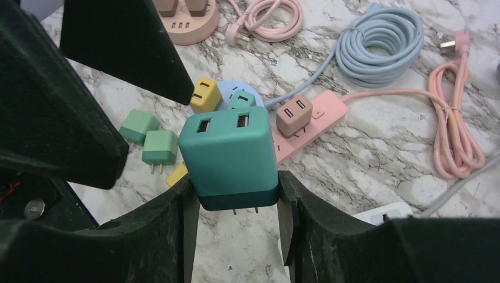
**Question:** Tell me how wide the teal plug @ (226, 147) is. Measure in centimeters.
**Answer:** Maybe 3.9 centimeters.

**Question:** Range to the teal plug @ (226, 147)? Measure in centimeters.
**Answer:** About 10.6 centimeters from the camera.

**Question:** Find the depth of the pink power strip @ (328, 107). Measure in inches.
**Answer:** The depth is 13.6 inches.

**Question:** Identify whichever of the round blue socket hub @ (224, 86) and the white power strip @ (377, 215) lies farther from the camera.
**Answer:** My answer is the round blue socket hub.

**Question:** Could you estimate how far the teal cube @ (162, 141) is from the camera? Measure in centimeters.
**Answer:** 35.6 centimeters from the camera.

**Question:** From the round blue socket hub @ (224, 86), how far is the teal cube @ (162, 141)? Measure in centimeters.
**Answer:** approx 11.7 centimeters

